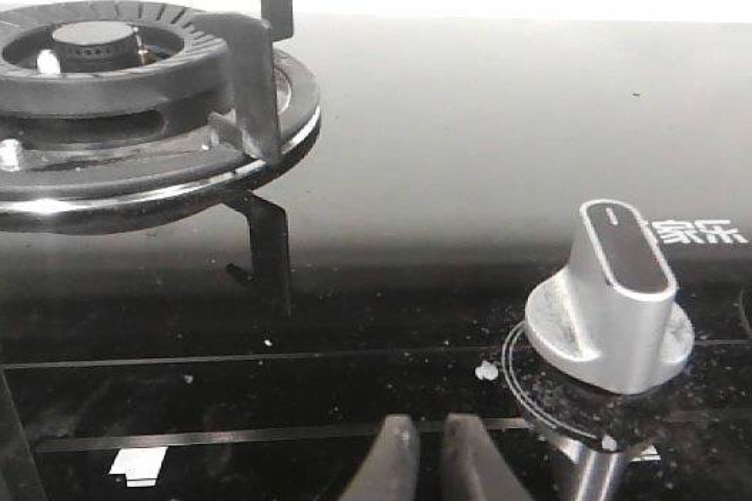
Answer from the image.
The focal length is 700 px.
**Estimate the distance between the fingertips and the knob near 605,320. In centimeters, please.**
The gap is 7 cm.

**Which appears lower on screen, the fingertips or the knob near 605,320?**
In the shot, the fingertips appear lower than the knob near 605,320.

